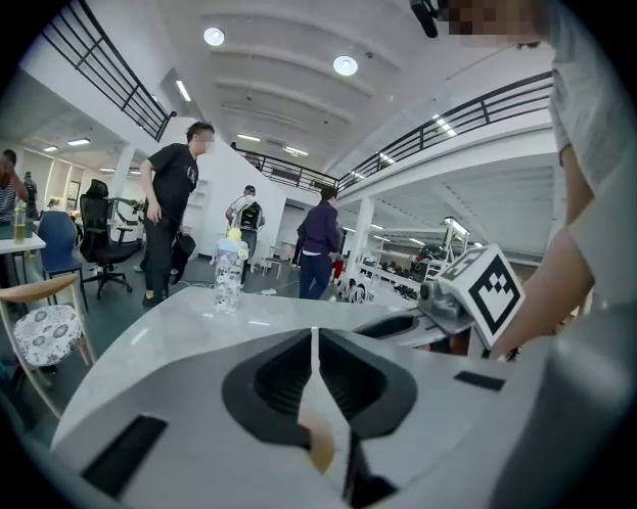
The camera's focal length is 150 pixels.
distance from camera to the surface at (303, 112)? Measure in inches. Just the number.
192.6
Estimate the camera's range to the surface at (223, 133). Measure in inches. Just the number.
219.3
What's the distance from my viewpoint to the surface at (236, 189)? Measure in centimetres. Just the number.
337.7
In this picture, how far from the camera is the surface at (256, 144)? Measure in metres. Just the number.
6.893
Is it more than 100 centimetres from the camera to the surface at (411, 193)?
Yes
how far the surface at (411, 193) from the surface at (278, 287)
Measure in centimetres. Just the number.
363.1
